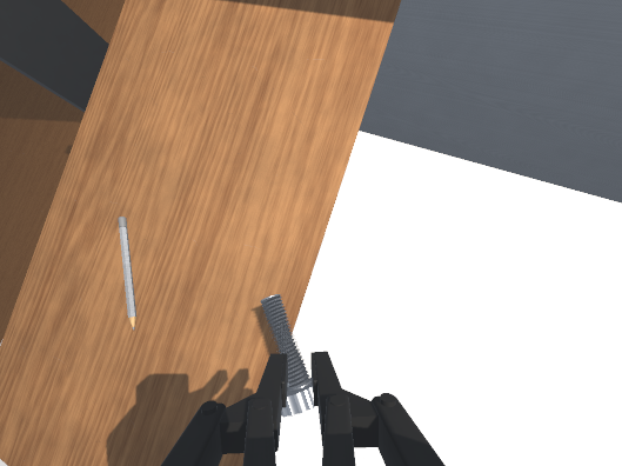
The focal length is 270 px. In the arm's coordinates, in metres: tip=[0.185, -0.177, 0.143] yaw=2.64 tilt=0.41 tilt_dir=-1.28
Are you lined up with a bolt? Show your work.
Bolt: at (295, 364)
Going straight down, the gripper lands at: (344, 330)
Error right in the image ≈ -0.038 m
Error up in the image ≈ -0.023 m
Image right, in the arm's axes = (cos(yaw), sin(yaw)) = (cos(2.64), sin(2.64)) = (-0.877, 0.481)
Image up, in the arm's axes = (-sin(yaw), cos(yaw)) = (-0.481, -0.877)
Move = error right × image right + error up × image up = -0.038 × (-0.877, 0.481) + (-0.023) × (-0.481, -0.877) = (0.044, 0.002) m
New position = tip + move = (0.185, -0.177) + (0.044, 0.002) = (0.229, -0.175) m
Length of the move = √(0.044² + 0.002²) = 0.044 m
Lined up (within 0.02 m)? 0.044 ≥ 0.02, so no
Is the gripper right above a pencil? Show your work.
Pencil: at (127, 271)
Going straight down, the gripper lands at: (344, 330)
Error right in the image ≈ -0.252 m
Error up in the image ≈ 0.072 m
Image right, in the arm's axes = (cos(yaw), sin(yaw)) = (cos(2.64), sin(2.64)) = (-0.877, 0.481)
Image up, in the arm's axes = (-sin(yaw), cos(yaw)) = (-0.481, -0.877)
Move = error right × image right + error up × image up = -0.252 × (-0.877, 0.481) + 0.072 × (-0.481, -0.877) = (0.186, -0.184) m
New position = tip + move = (0.185, -0.177) + (0.186, -0.184) = (0.371, -0.361) m
Length of the move = √(0.186² + (-0.184)²) = 0.262 m
Lined up (within 0.02 m)? 0.262 ≥ 0.02, so no
